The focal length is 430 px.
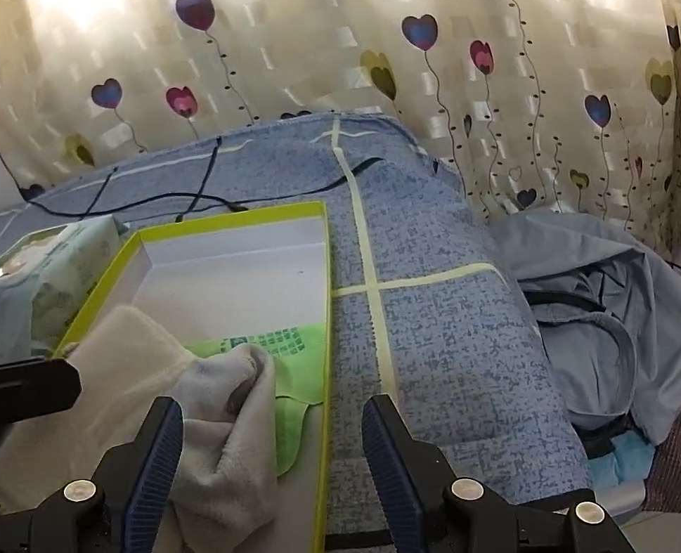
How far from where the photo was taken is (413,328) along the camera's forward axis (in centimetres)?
23.5

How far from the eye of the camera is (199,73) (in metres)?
0.546

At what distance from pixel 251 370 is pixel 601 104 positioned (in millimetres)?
621

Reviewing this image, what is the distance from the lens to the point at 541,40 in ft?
1.660

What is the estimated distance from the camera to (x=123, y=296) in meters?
0.278

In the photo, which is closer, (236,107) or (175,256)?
(175,256)

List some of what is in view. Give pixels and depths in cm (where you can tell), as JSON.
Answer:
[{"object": "bright green packet", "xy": [278, 344]}, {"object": "grey-white sock", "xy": [229, 421], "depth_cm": 14.3}, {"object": "folded white cloth", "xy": [124, 365], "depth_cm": 15.3}]

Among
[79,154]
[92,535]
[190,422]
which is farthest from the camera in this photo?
[79,154]

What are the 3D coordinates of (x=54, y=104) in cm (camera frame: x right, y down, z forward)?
(-41.8, -27.0, 51.0)

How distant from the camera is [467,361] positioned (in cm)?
21.0

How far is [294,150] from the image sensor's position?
0.467 metres

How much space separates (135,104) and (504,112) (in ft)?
1.764

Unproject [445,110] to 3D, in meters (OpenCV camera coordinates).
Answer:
(0.147, -0.221, 0.542)

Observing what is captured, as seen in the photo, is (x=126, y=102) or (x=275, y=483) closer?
(x=275, y=483)

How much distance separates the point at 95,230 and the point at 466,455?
0.942ft

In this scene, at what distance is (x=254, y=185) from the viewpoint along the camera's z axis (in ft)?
1.403

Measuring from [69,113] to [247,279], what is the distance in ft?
1.575

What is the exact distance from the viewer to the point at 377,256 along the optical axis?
29.4 centimetres
